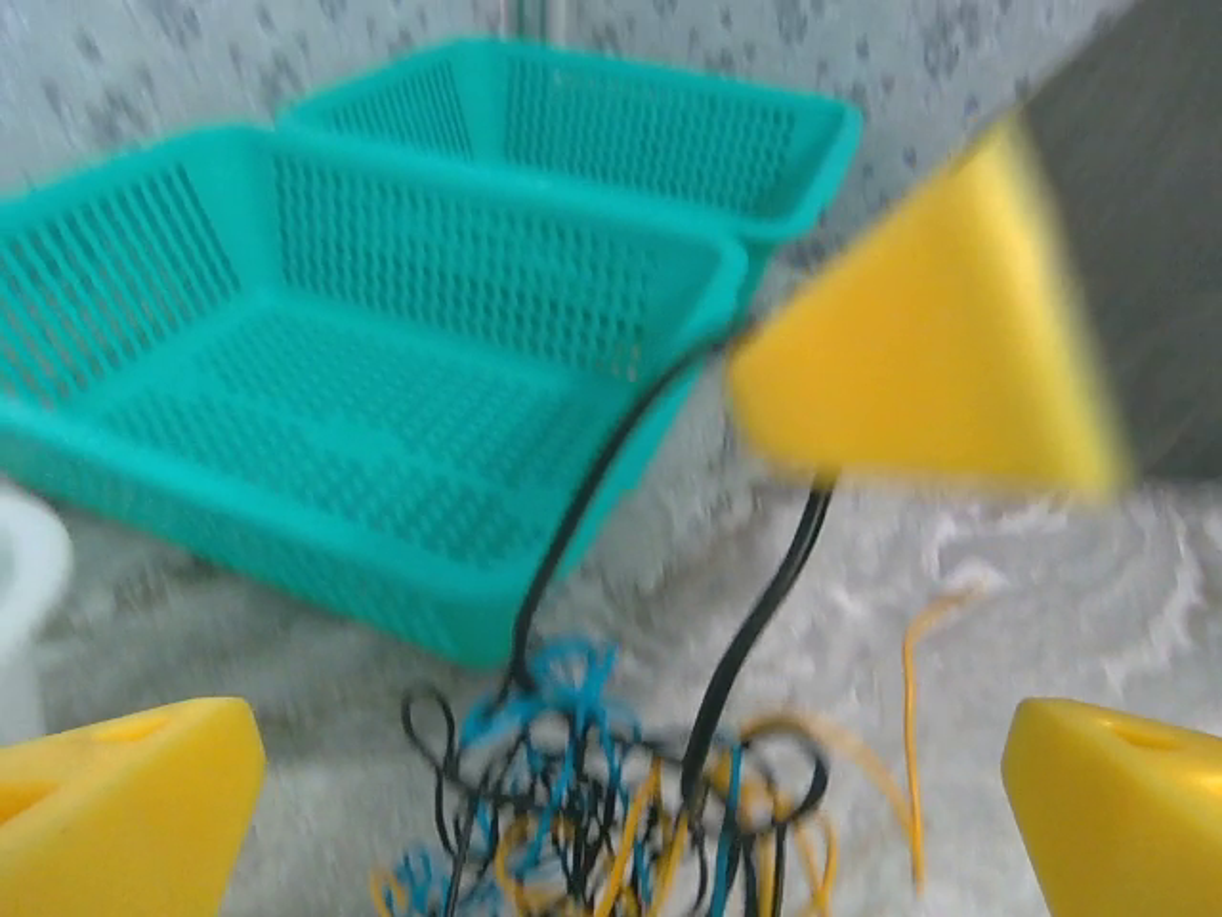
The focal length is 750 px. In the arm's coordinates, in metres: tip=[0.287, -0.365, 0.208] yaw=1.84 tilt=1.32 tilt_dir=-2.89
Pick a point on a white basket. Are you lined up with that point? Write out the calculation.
White basket: pixel (35, 549)
Where the gripper would land if lowered vertically: below the picture
Gap right in the picture ≈ -0.165 m
Gap up in the picture ≈ 0.095 m
Picture right, in the arm's axes = (cos(yaw), sin(yaw)) = (cos(1.84), sin(1.84)) = (-0.266, 0.964)
Picture up, in the arm's axes = (-sin(yaw), cos(yaw)) = (-0.964, -0.266)
Move = gap right × picture right + gap up × picture up = -0.165 × (-0.266, 0.964) + 0.095 × (-0.964, -0.266) = (-0.048, -0.184) m
Goal = tip + move = (0.287, -0.365) + (-0.048, -0.184) = (0.239, -0.549) m
Length of the move = √((-0.048)² + (-0.184)²) = 0.190 m
Lined up (within 0.02 m)? 0.190 ≥ 0.02, so no
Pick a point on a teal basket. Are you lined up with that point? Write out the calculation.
Teal basket: pixel (340, 367)
Where the gripper would land if lowered vertically: below the picture
Gap right in the picture ≈ -0.163 m
Gap up in the picture ≈ 0.328 m
Picture right, in the arm's axes = (cos(yaw), sin(yaw)) = (cos(1.84), sin(1.84)) = (-0.266, 0.964)
Picture up, in the arm's axes = (-sin(yaw), cos(yaw)) = (-0.964, -0.266)
Move = gap right × picture right + gap up × picture up = -0.163 × (-0.266, 0.964) + 0.328 × (-0.964, -0.266) = (-0.273, -0.244) m
Goal = tip + move = (0.287, -0.365) + (-0.273, -0.244) = (0.014, -0.609) m
Length of the move = √((-0.273)² + (-0.244)²) = 0.366 m
Lined up (within 0.02 m)? 0.366 ≥ 0.02, so no
